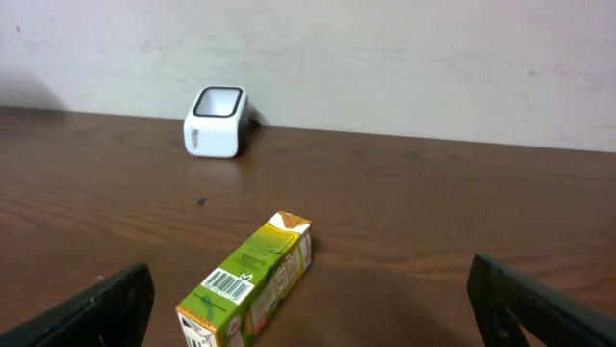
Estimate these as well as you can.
Q1. Would a 10 centimeters advance of the TCP along its approach vector fall short of the carton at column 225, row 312? Reply YES or NO.
A1. NO

Q2. teleop check: sideways distance from claw to the carton?
A2. left 5.3 centimeters

Q3. Along the gripper frame's vertical axis, how far is the carton from where the gripper points?
A3. down 9.9 centimeters

